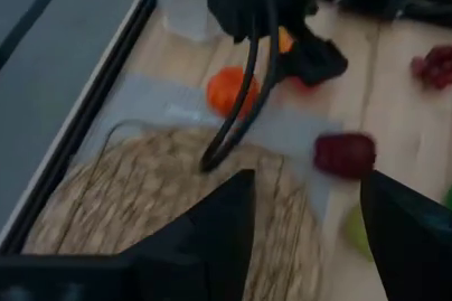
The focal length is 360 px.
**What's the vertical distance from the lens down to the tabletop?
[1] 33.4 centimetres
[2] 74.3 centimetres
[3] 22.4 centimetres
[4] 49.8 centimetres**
[4]

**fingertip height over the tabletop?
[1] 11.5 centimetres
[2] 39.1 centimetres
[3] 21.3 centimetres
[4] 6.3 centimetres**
[2]

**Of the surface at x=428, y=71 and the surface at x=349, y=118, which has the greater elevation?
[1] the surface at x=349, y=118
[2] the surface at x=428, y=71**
[2]

